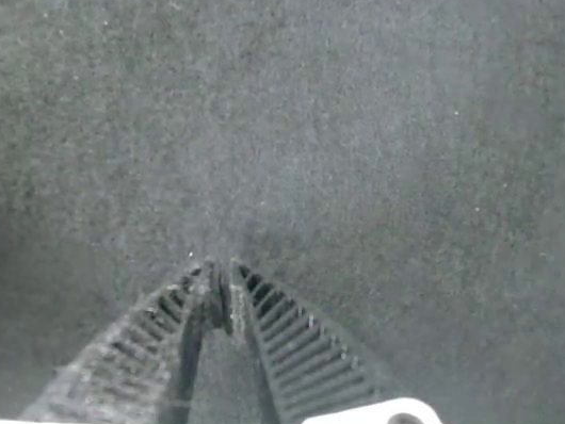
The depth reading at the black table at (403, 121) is 14.3 centimeters.
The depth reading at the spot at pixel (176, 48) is 13.8 centimeters.
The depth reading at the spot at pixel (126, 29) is 13.7 centimeters.
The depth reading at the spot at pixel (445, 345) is 14.3 centimeters.
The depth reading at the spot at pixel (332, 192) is 14.1 centimeters.
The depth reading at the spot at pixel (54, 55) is 13.5 centimeters.
